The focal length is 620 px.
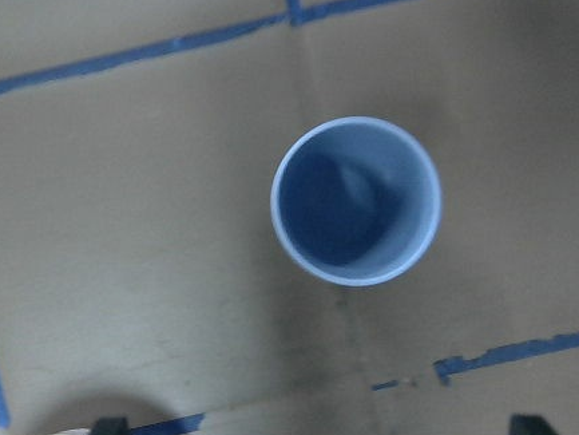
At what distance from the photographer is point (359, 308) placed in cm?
39.3

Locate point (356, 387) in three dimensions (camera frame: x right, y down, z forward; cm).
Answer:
(4.2, 10.7, 39.4)

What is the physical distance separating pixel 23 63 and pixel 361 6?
220 mm

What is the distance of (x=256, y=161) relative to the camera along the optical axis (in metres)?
0.392

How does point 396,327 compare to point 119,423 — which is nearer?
point 119,423

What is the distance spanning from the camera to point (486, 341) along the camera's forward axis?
393mm

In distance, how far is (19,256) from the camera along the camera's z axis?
0.395 metres

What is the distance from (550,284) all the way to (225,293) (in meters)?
0.204

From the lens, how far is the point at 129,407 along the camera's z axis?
15.58 inches

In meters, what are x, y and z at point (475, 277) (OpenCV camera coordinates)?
(0.116, 0.038, 0.392)

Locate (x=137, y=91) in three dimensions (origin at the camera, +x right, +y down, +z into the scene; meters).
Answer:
(-0.098, -0.081, 0.392)

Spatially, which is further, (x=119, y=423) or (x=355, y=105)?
(x=355, y=105)

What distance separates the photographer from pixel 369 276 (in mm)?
295

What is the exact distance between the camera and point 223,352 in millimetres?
395

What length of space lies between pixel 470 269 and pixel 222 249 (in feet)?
0.513

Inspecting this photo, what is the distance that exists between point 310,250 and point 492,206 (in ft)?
0.385

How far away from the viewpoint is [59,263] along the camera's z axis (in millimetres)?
395

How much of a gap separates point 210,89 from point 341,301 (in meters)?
0.159

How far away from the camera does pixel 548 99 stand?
1.279 feet

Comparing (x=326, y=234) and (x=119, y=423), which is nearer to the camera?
(x=119, y=423)
